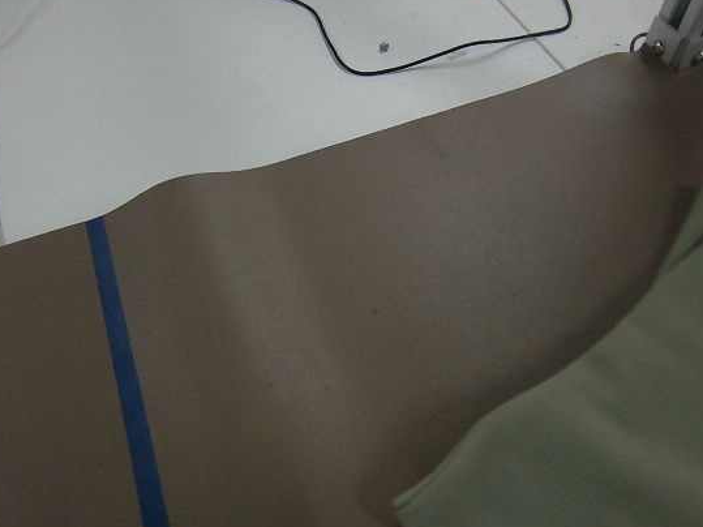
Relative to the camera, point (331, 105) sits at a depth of 0.541 meters.
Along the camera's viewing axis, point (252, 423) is 0.270 meters out.
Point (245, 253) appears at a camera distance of 0.321 meters.
